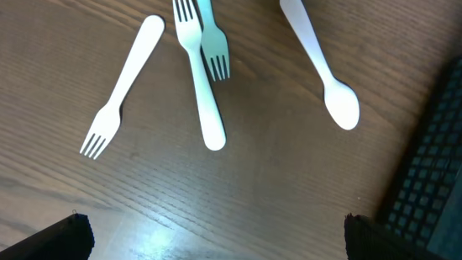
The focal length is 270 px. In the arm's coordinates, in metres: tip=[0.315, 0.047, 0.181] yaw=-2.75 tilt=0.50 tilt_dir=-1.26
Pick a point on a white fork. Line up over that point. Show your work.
White fork: at (104, 128)
Where the gripper would land: (206, 172)
Gap right in the picture ≈ -0.107 m
Gap up in the picture ≈ 0.045 m
Picture right, in the arm's axes = (cos(yaw), sin(yaw)) = (cos(-2.75), sin(-2.75)) = (-0.924, -0.382)
Picture up, in the arm's axes = (-sin(yaw), cos(yaw)) = (0.382, -0.924)
Move = gap right × picture right + gap up × picture up = -0.107 × (-0.924, -0.382) + 0.045 × (0.382, -0.924) = (0.116, -0.001) m
Goal = tip + move = (0.315, 0.047) + (0.116, -0.001) = (0.431, 0.046) m
Length of the move = √(0.116² + (-0.001)²) = 0.116 m
Lined up before moving (within 0.02 m)? 0.116 ≥ 0.02, so no
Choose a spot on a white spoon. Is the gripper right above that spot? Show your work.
White spoon: at (341, 100)
Where the gripper would land: (206, 172)
Gap right in the picture ≈ 0.141 m
Gap up in the picture ≈ 0.076 m
Picture right, in the arm's axes = (cos(yaw), sin(yaw)) = (cos(-2.75), sin(-2.75)) = (-0.924, -0.382)
Picture up, in the arm's axes = (-sin(yaw), cos(yaw)) = (0.382, -0.924)
Move = gap right × picture right + gap up × picture up = 0.141 × (-0.924, -0.382) + 0.076 × (0.382, -0.924) = (-0.101, -0.124) m
Goal = tip + move = (0.315, 0.047) + (-0.101, -0.124) = (0.214, -0.077) m
Length of the move = √((-0.101)² + (-0.124)²) = 0.160 m
Lined up (within 0.02 m)? 0.160 ≥ 0.02, so no
